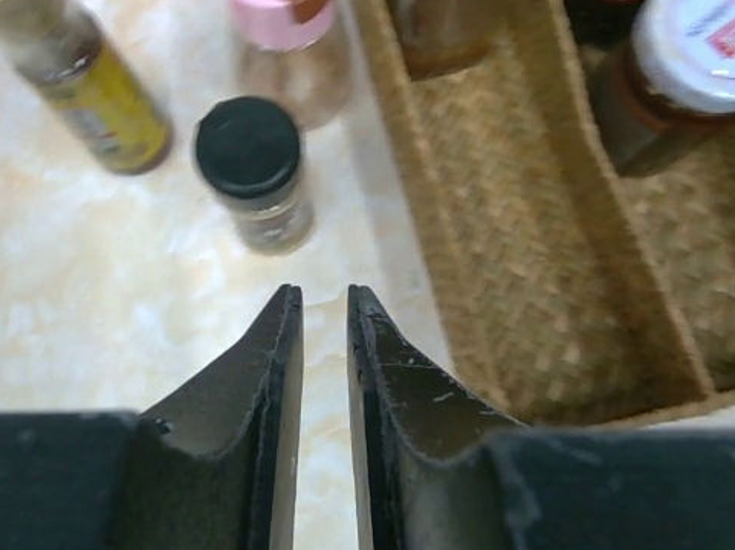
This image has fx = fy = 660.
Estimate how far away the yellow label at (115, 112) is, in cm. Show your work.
Physical size ~ 3.4 cm
Endpoints: (82, 138), (143, 92)
Size in the image = sqrt((143 - 82)**2 + (138 - 92)**2) = 76 px
Depth = focal length * physical size / size in the image = 660 * 3.4 / 76 = 29.5 cm
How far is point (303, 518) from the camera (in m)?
0.305
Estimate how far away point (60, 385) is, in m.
0.325
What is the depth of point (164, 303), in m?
0.334
